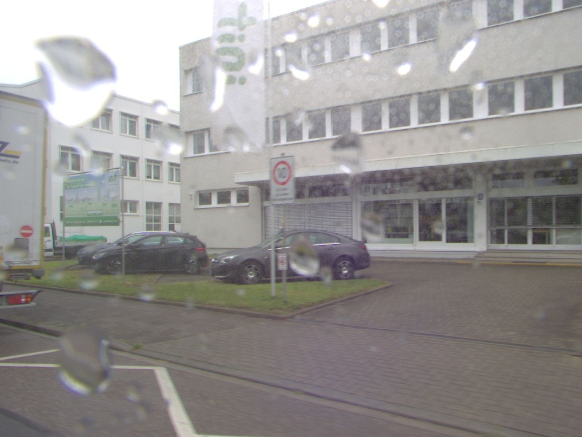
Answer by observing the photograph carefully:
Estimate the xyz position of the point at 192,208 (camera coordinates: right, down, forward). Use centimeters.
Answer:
(-590, -57, 2857)

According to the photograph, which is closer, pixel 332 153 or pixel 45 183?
pixel 45 183

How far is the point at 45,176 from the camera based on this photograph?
8.35 metres

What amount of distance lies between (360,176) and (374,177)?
944 mm

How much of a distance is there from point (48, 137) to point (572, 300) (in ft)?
34.4

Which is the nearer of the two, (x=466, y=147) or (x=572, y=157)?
(x=572, y=157)

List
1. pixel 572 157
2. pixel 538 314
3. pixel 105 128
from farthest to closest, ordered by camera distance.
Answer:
pixel 105 128
pixel 572 157
pixel 538 314

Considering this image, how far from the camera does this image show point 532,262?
1645cm

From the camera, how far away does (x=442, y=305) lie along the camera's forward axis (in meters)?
8.85

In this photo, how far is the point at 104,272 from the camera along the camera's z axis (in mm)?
17196

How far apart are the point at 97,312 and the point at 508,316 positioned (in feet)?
25.0

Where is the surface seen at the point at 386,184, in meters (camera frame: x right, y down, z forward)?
(5.26, -1.79, 24.51)

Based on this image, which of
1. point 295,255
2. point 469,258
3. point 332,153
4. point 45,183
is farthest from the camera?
point 332,153

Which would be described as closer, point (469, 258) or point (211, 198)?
point (469, 258)

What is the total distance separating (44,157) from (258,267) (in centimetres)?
587

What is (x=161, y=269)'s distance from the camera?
17305mm

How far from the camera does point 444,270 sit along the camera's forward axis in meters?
15.5

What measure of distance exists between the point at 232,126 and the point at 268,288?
3.85 m

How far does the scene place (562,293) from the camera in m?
9.66

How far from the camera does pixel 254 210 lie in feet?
84.1

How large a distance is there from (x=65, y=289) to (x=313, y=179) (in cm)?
1226

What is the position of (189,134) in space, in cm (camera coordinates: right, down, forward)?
(-618, -501, 2920)

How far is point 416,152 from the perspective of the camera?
20.1 meters
